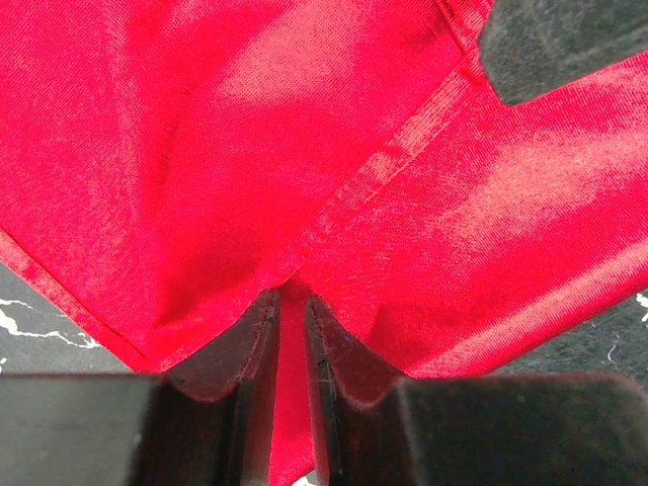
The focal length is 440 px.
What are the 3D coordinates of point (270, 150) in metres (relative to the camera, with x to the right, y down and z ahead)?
(-0.016, -0.028, 0.132)

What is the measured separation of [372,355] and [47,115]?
0.388 ft

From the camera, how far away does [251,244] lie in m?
0.145

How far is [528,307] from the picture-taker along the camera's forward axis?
14.5 cm

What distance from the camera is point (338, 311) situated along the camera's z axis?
0.155 meters

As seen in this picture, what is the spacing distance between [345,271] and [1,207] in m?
0.119

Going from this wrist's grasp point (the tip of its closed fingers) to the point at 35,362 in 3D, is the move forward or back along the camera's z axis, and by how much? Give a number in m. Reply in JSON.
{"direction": "forward", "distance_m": 0.022}

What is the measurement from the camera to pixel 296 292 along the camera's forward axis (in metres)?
0.153

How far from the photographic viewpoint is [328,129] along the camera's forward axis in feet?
0.425

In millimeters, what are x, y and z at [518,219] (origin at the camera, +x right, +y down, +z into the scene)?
(59, -7, 136)

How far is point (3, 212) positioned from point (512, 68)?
15.7cm

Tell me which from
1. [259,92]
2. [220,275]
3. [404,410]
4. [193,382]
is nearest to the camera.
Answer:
[404,410]

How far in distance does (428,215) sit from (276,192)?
48mm

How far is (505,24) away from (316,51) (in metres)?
0.059

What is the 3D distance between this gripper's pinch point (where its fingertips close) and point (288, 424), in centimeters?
6.1

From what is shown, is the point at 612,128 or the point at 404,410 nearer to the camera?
the point at 404,410

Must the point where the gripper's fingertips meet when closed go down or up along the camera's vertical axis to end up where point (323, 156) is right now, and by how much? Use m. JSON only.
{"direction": "up", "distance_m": 0.045}

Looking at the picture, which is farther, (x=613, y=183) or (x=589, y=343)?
(x=589, y=343)

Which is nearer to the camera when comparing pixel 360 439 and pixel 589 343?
pixel 360 439

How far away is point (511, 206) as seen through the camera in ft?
0.444

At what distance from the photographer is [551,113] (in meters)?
0.125

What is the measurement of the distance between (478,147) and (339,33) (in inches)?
2.02

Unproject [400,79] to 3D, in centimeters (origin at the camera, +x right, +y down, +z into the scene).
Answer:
(2.1, -4.6, 12.4)

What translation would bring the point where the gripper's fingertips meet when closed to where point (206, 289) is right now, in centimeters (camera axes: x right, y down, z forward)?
(-3.0, -0.3, 0.3)

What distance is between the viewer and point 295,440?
0.179 metres

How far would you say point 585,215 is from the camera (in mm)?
133

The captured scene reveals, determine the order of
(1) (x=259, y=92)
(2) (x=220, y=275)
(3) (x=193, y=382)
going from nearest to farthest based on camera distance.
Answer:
(3) (x=193, y=382)
(1) (x=259, y=92)
(2) (x=220, y=275)
